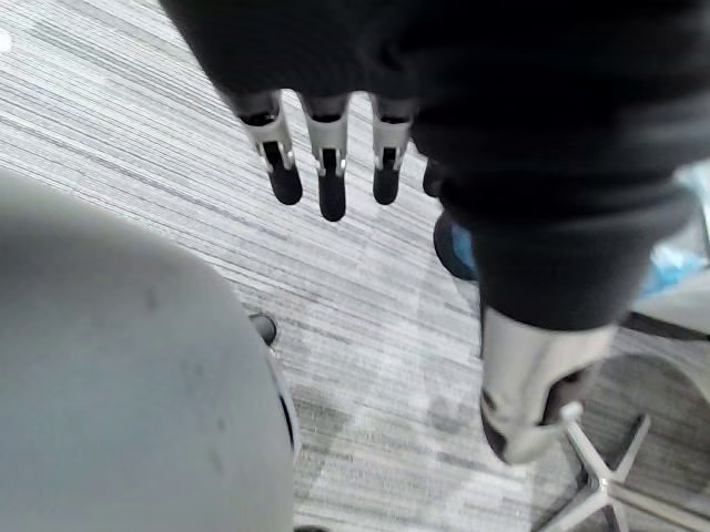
**Question:** Range to the point at (x=655, y=410) (mm)? Format: JSON
**Answer:** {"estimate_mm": 835}

**Question:** How far into the scene is the point at (x=242, y=174), counting from the camera (mm)? Format: JSON
**Answer:** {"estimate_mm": 579}

**Question:** The point at (x=221, y=460) — depth (mm)? Format: JSON
**Answer:** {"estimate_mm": 125}

**Question:** Report the depth value at the point at (x=26, y=418). (Unit: mm) Format: JSON
**Answer:** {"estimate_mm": 83}

**Question:** What distance separates the point at (x=164, y=313) from the camera (mm)? Format: JSON
**Answer:** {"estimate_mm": 128}

